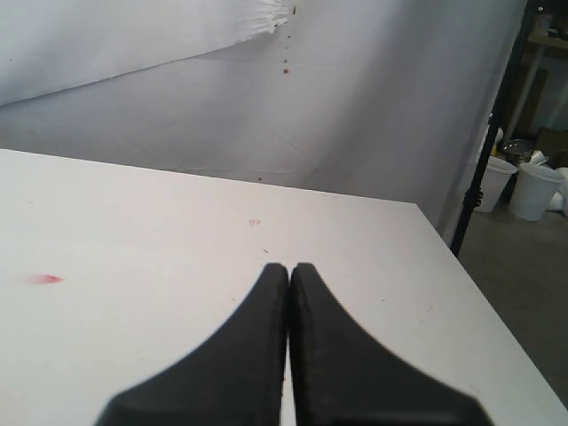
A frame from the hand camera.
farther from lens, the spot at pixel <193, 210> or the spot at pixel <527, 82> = spot at pixel <527, 82>
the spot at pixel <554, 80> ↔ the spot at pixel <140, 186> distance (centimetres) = 330
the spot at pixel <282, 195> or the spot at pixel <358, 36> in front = spot at pixel <282, 195>
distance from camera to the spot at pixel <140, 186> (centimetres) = 63
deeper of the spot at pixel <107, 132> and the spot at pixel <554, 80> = spot at pixel <554, 80>
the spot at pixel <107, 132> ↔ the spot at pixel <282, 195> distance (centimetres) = 47
